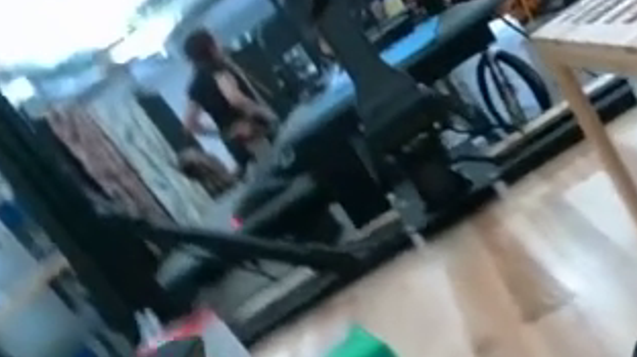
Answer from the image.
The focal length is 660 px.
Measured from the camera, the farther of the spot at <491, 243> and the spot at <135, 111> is the spot at <135, 111>.
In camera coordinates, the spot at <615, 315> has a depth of 42 centimeters.
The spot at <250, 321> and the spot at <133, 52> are 342 centimeters apart.
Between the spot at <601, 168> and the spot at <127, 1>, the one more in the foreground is the spot at <601, 168>.
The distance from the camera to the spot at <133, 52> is 398 centimeters.
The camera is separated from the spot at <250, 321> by 83 centimeters.
